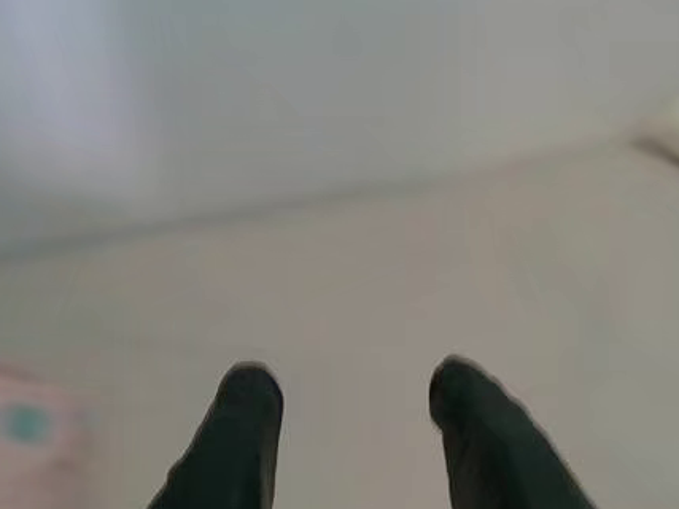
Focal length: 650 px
How far does the camera sit from the point at <317, 198>? Tell me briefly.

Around 93.5 cm.

Is the camera closer to the point at <598, 218> than to the point at <520, 506>?

No

Are the camera and the point at <363, 196> more than 50 cm apart?

Yes

Work out how far the point at <446, 207> is from the camera's viewpoint. Tell me briefly.

Depth: 90.7 cm.

what is distance of the point at <225, 62> to the camera
Tell me briefly.

Roughly 81.4 cm from the viewpoint.

